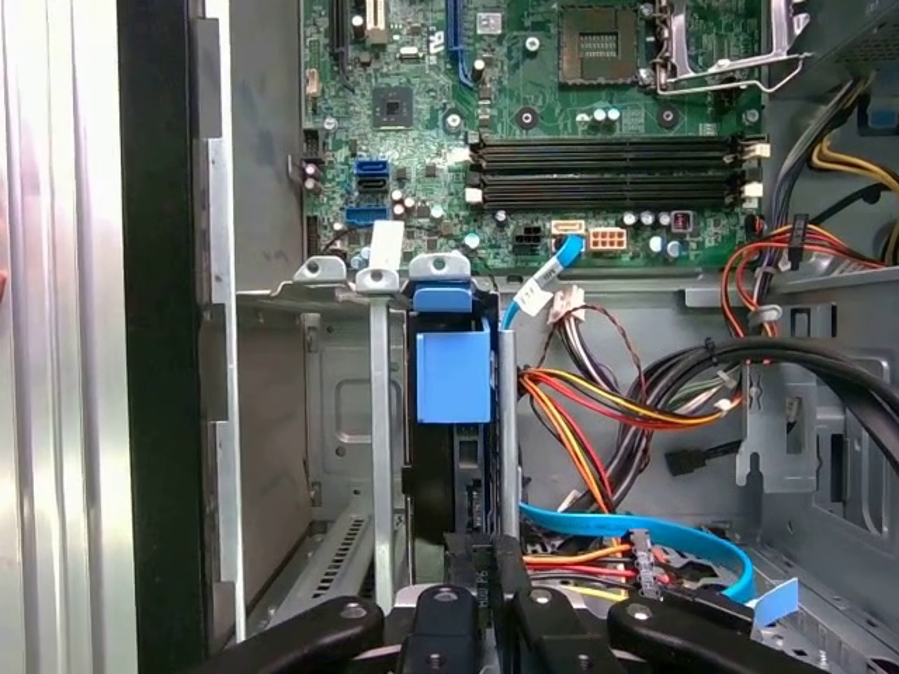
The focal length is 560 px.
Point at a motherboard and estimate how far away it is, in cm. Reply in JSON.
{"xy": [503, 127], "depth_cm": 29.4}
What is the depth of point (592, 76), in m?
0.292
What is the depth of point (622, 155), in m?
0.287
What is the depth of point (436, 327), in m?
0.160
